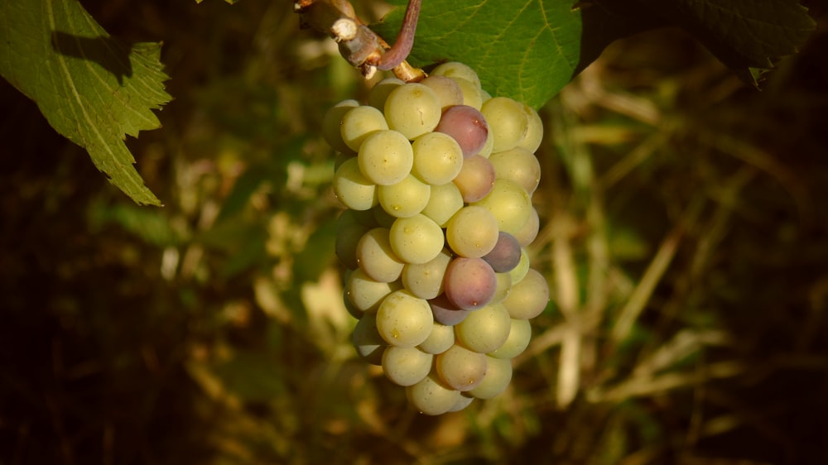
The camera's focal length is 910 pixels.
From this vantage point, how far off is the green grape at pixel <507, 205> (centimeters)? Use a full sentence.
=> The green grape at pixel <507, 205> sits 24.3 centimetres from the camera.
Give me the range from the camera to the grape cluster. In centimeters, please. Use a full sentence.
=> The camera is separated from the grape cluster by 23.8 centimetres.
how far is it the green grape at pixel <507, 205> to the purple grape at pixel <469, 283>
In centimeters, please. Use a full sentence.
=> From the green grape at pixel <507, 205> to the purple grape at pixel <469, 283> it is 2.5 centimetres.
